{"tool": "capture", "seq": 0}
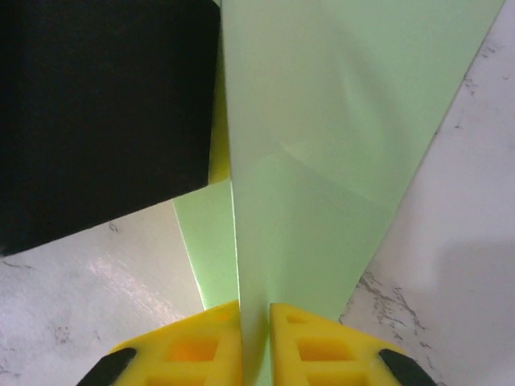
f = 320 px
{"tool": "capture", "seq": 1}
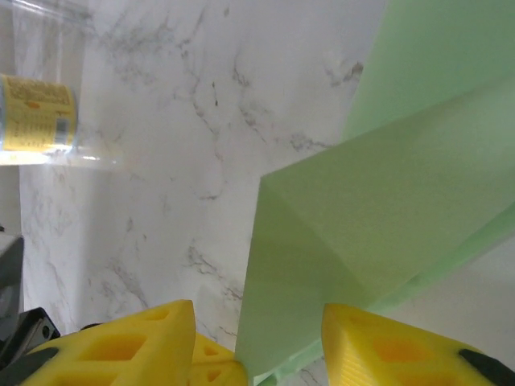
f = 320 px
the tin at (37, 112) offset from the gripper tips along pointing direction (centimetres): 23.5
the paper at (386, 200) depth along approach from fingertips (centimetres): 1.0
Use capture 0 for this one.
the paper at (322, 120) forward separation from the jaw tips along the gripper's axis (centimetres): 3.4
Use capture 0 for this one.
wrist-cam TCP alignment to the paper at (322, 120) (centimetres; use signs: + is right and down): (+2.0, -5.1)
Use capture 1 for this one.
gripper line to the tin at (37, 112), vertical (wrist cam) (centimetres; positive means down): -1.9
